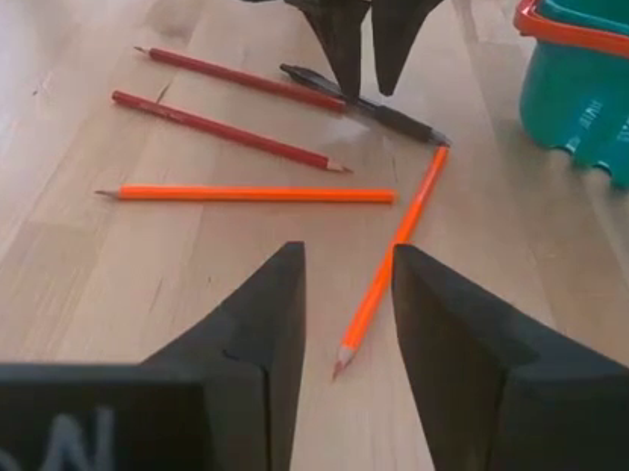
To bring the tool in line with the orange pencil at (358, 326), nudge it right.
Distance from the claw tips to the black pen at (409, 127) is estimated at 25 cm.
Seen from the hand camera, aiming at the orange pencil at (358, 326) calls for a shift down.
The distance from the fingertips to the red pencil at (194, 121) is 25 cm.
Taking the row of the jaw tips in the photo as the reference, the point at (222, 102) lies above it.
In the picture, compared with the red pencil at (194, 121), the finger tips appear lower.
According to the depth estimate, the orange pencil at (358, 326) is 23 cm from the camera.
